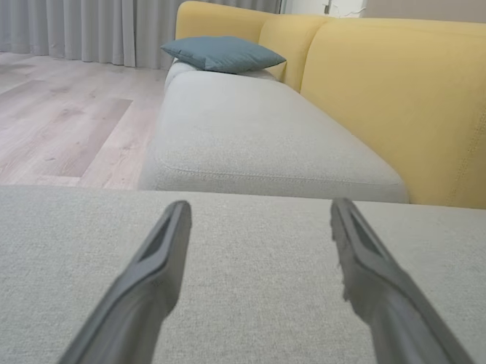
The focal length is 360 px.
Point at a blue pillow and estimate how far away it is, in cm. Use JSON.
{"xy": [214, 54], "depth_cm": 168.5}
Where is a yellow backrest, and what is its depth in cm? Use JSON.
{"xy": [470, 99], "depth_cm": 68.0}
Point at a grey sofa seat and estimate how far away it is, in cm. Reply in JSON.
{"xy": [247, 141], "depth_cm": 76.1}
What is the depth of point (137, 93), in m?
2.56
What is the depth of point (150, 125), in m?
1.95
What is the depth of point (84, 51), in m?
3.45
